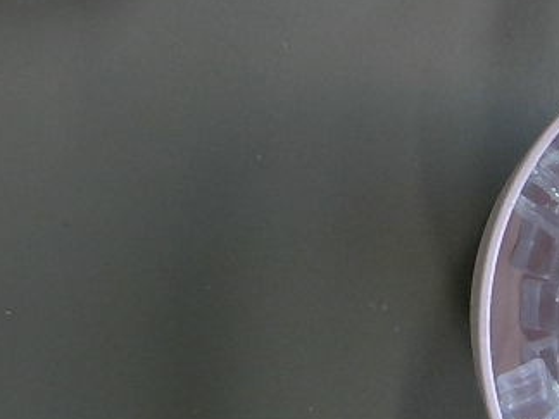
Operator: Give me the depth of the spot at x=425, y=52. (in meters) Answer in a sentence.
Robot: The distance between the lens and the spot at x=425, y=52 is 0.350 meters.
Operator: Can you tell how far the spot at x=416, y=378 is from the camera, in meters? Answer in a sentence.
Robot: The depth of the spot at x=416, y=378 is 0.345 meters.
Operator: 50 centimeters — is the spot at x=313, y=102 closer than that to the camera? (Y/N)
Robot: Y.
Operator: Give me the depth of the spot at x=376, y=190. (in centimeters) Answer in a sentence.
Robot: The depth of the spot at x=376, y=190 is 34.7 centimeters.
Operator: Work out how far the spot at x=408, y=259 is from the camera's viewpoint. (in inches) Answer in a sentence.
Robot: The distance between the lens and the spot at x=408, y=259 is 13.7 inches.
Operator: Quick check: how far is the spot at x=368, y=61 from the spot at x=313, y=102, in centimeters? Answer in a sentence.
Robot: Between the spot at x=368, y=61 and the spot at x=313, y=102, the distance is 3.1 centimeters.
